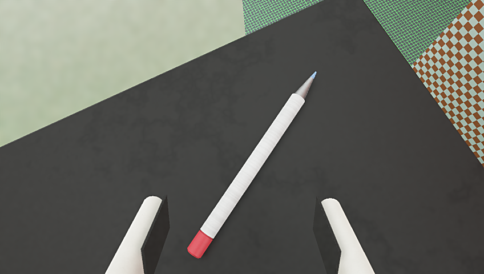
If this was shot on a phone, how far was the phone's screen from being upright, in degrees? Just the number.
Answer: 74
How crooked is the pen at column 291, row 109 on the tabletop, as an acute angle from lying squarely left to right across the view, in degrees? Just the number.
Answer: 56
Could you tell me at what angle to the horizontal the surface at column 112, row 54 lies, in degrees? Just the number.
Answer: 90
